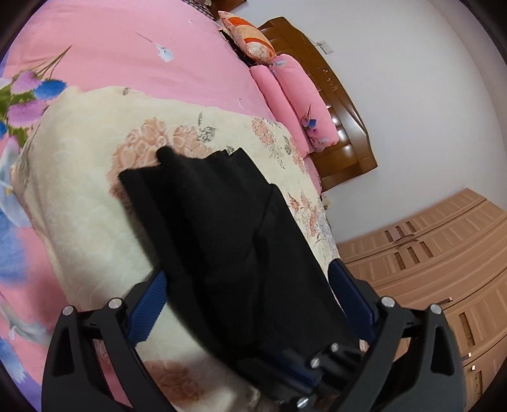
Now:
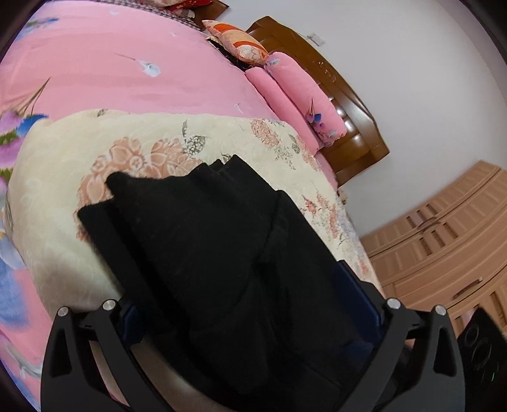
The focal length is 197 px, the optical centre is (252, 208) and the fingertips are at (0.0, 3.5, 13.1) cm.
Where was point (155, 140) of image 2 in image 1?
[177, 125]
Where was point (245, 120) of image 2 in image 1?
[247, 118]
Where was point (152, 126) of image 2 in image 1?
[176, 113]
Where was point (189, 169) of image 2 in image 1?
[201, 154]
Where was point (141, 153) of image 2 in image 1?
[166, 134]
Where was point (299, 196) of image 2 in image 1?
[285, 193]
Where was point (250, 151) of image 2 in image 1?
[249, 146]
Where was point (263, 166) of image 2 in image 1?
[259, 161]
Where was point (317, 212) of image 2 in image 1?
[299, 210]
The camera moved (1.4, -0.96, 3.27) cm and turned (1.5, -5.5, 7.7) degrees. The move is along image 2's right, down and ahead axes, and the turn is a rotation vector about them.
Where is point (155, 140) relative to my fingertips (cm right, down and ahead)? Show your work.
Match in image 1: (177, 125)
Lens distortion: large, but it mostly cancels out here
Corrected for the turn = (177, 125) rotated by (-1.5, 5.5, -7.7) degrees = (189, 143)
Disparity in x = 189 - 155 = 34 px
Pixels from centre = 189 - 252 = -63 px
Depth = (focal length × move right - pixels from centre × move ahead) / disparity = (197 × 1.4 - (-63) × 3.27) / 34 = (275.8 - (-206.01)) / 34 = 481.81 / 34 = 14.2 cm
Right of the camera ≈ -8.1 cm
Down from the camera ≈ -5.7 cm
From the fingertips = (right, down, depth) - fingertips = (-8.1, -5.7, 14.2) - (0.0, 3.5, 13.1) = (-8.1, -9.2, 1.1) cm
Between the fingers? no
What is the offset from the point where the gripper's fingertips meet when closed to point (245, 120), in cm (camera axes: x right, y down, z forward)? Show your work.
Match in image 1: (247, 118)
Lens distortion: small
Corrected for the turn = (247, 118) rotated by (-1.5, 5.5, -7.7) degrees = (254, 124)
Disparity in x = 254 - 245 = 9 px, too small to triangulate
Estimated depth ≈ 30.0 cm
Right of the camera ≈ -1.2 cm
Down from the camera ≈ -14.5 cm
From the fingertips = (right, down, depth) - fingertips = (-1.2, -14.5, 30.0) - (0.0, 3.5, 13.1) = (-1.2, -18.0, 16.9) cm
Between the fingers? no
